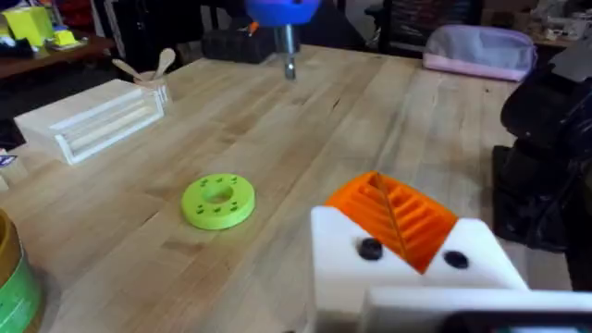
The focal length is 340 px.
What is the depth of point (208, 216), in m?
0.384
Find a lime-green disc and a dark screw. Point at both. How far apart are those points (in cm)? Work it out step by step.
Lime-green disc: at (218, 197), depth: about 43.2 cm
Dark screw: at (455, 258), depth: about 11.1 cm
Difference in the image plane: about 15.0 cm
Depth difference = 43.2 - 11.1 = 32.1 cm
Distance = sqrt(difference in the image plane^2 + depth difference^2) = sqrt(15.0^2 + 32.1^2) = 35.4 cm
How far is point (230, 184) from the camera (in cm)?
43.1
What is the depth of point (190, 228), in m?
0.396
